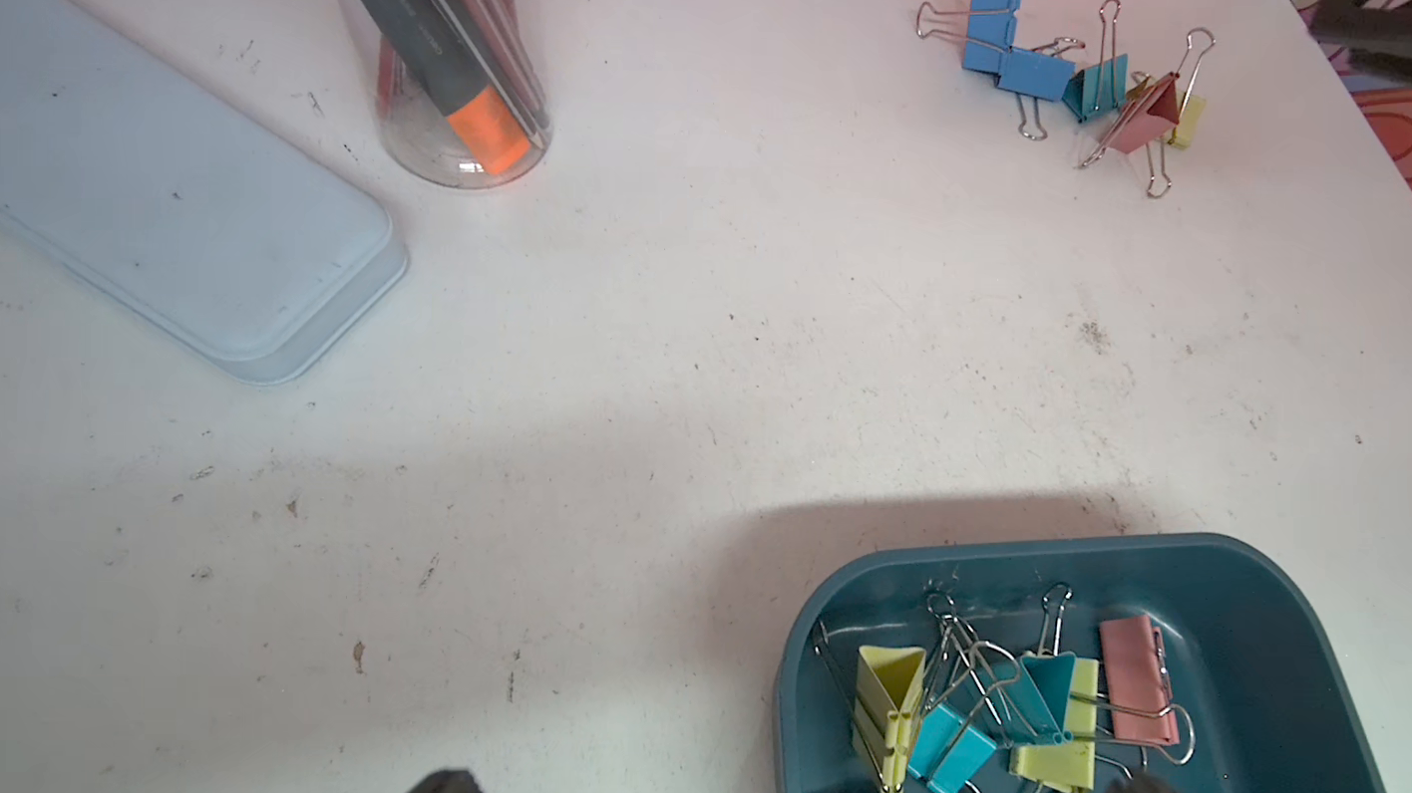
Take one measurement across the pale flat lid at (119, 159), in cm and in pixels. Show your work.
Physical size ~ 9.3 cm
Edge pixels: (54, 260), (178, 70)
Size in pixels = sqrt((178 - 54)**2 + (260 - 70)**2) = 227 px
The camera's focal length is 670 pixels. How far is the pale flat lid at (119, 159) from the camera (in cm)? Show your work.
Distance from the camera = focal length * physical size / size in pixels = 670 * 9.3 / 227 = 27.4 cm
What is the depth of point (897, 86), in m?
0.46
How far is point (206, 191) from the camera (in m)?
0.27
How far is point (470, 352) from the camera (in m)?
0.31
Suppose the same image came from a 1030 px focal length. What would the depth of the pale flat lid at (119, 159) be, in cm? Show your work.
Distance from the camera = focal length * physical size / size in pixels = 1030 * 9.3 / 227 = 42.2 cm
